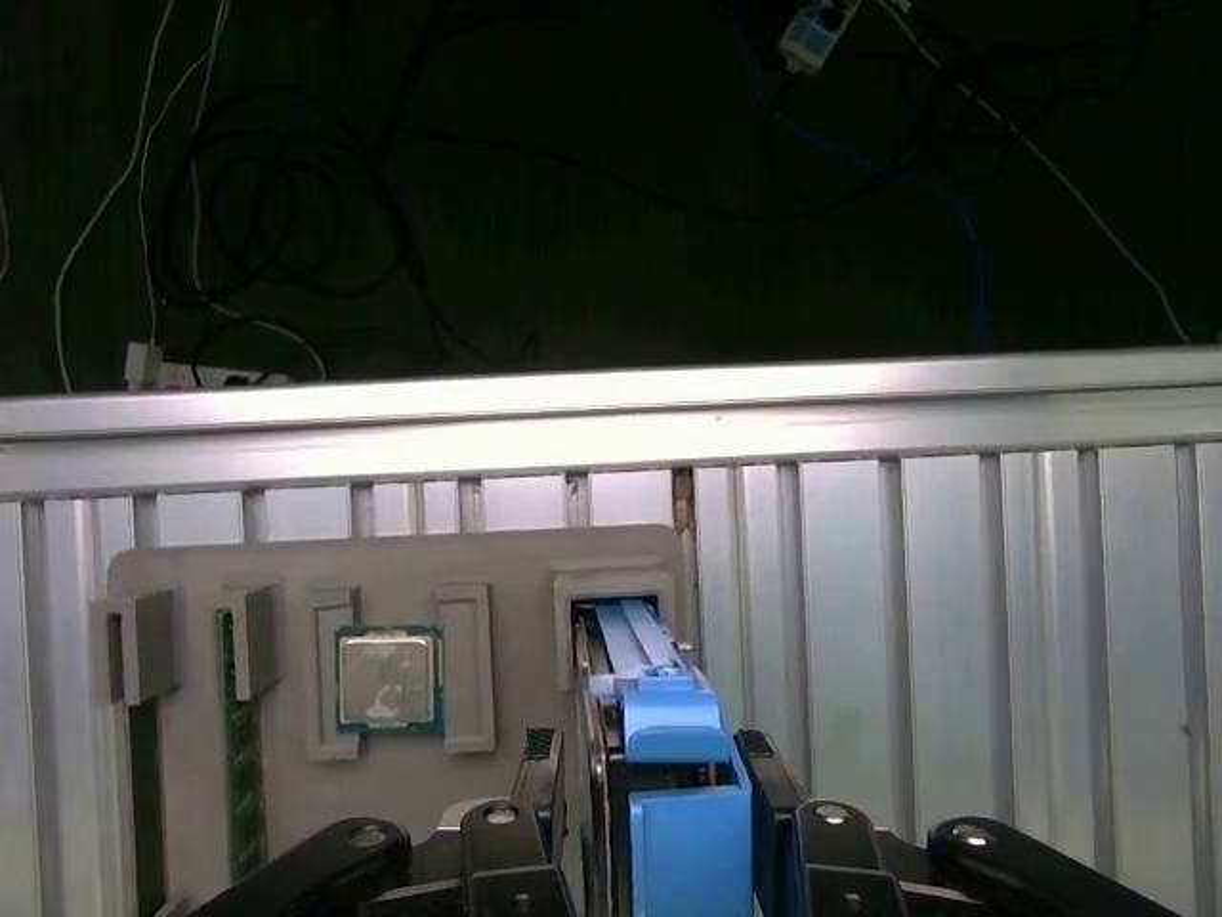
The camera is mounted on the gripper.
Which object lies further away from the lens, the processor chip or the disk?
The processor chip
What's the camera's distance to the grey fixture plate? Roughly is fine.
274 mm
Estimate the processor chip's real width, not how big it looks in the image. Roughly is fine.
37 mm
